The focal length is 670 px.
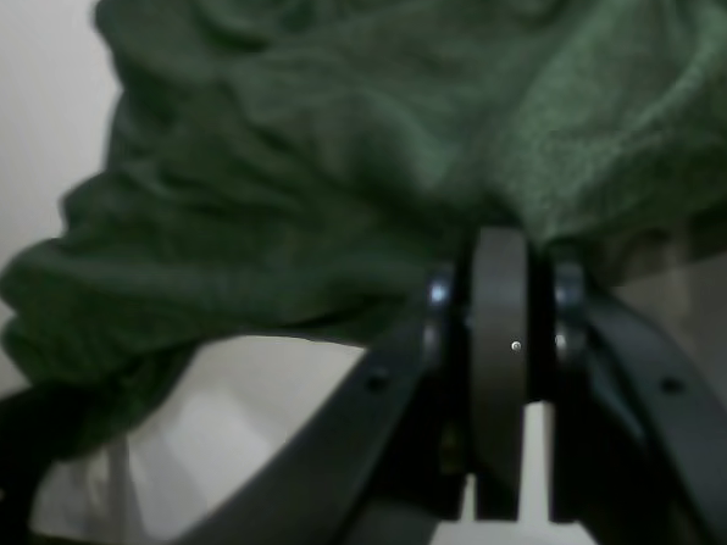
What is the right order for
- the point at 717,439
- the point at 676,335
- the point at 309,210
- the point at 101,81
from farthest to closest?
the point at 101,81 > the point at 309,210 > the point at 676,335 > the point at 717,439

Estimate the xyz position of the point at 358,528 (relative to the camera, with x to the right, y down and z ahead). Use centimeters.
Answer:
(0.0, 2.5, 6.5)

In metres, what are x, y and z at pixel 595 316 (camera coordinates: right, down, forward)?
(0.032, 0.006, 0.089)

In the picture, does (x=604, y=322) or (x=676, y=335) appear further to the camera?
(x=676, y=335)

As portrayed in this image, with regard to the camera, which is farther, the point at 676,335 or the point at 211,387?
the point at 211,387

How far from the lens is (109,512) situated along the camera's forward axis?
447 millimetres

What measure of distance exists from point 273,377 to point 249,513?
11.31 inches

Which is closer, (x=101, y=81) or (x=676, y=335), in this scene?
(x=676, y=335)

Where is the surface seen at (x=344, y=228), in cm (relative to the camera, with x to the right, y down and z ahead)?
(-0.6, -1.8, 29.0)

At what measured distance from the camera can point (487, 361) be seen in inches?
3.61

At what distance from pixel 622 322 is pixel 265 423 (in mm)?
291

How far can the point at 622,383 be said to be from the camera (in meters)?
0.077

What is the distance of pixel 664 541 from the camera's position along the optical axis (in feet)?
0.204

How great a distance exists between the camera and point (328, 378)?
32.3 cm

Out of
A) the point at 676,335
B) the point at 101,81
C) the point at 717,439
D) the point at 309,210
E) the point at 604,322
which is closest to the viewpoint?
the point at 717,439

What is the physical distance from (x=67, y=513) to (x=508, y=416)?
1.497ft

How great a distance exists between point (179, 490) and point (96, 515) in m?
0.085

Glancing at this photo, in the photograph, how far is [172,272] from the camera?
1.093ft

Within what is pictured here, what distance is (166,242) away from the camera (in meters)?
0.335

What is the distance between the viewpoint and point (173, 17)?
1.120 feet

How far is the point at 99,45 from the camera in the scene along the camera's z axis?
42.3cm

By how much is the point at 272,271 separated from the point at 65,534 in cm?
28.2

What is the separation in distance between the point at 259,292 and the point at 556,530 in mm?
165
